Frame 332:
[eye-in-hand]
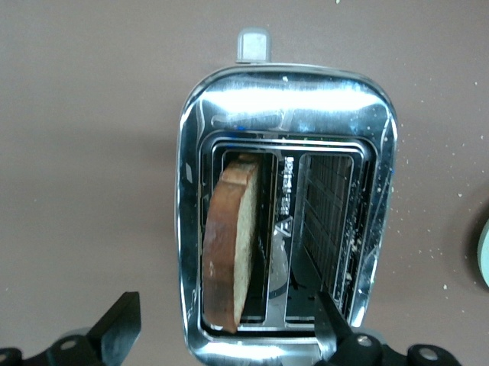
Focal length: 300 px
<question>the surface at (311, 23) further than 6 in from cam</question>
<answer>Yes</answer>
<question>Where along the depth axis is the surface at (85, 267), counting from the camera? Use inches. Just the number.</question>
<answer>16.4</answer>
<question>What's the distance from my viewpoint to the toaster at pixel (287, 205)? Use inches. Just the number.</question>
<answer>8.1</answer>
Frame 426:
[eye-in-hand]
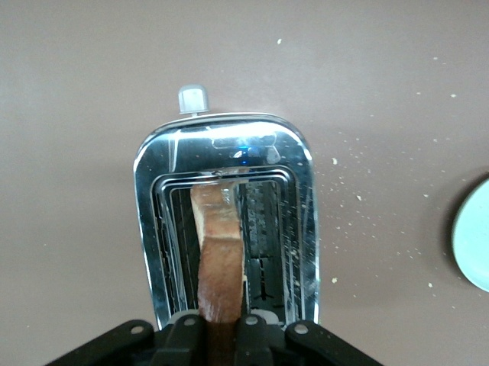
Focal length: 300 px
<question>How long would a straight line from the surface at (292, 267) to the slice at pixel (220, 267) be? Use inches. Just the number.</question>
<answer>5.6</answer>
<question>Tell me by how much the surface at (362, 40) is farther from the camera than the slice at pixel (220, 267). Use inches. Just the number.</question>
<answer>10.2</answer>
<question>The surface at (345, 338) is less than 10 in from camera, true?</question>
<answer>No</answer>
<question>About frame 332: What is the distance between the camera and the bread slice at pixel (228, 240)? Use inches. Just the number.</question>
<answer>6.4</answer>
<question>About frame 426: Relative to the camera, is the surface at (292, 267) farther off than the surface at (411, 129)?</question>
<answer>No</answer>
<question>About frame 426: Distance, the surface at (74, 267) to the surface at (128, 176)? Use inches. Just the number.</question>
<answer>6.8</answer>
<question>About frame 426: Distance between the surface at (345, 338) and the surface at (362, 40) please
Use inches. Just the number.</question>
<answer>17.8</answer>
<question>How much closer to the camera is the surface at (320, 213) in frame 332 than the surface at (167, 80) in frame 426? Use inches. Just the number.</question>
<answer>4.0</answer>
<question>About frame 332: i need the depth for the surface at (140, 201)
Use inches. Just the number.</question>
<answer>15.4</answer>
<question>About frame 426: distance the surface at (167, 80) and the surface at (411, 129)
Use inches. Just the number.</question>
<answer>13.5</answer>
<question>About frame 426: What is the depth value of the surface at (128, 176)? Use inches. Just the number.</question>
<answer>16.6</answer>
